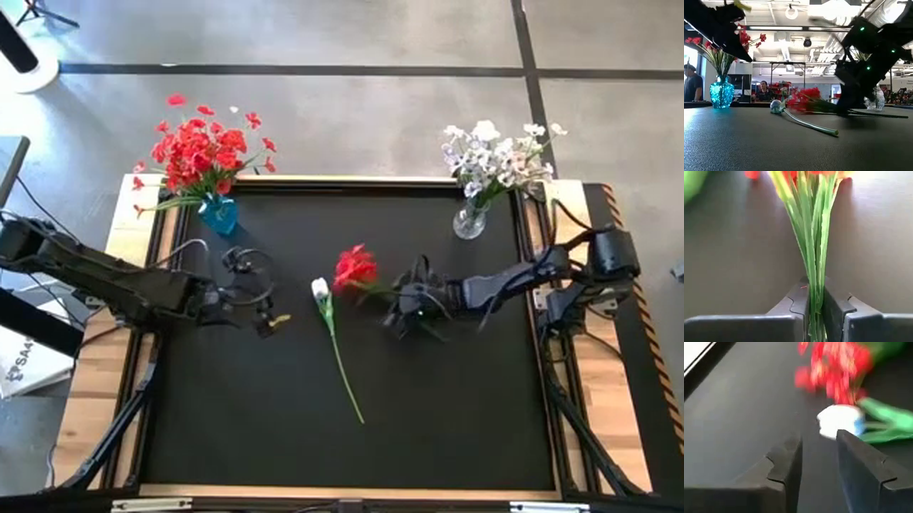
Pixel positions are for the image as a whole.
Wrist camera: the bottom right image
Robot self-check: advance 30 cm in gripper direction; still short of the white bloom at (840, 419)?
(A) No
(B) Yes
(A)

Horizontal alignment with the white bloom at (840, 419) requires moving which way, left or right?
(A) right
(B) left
(A)

